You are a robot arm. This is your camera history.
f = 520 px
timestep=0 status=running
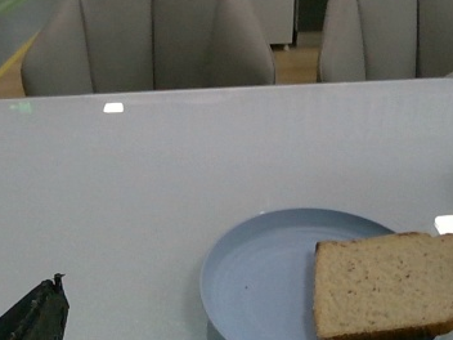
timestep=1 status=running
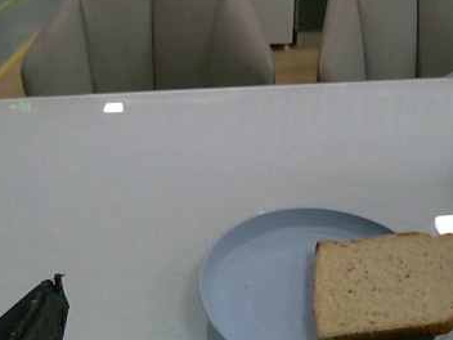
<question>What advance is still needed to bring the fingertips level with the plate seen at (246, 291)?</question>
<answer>25.2 cm</answer>
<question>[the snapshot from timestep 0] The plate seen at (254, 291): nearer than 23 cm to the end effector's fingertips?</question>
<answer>nope</answer>
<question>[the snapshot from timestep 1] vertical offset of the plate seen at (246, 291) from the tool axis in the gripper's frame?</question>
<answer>24.9 cm down</answer>
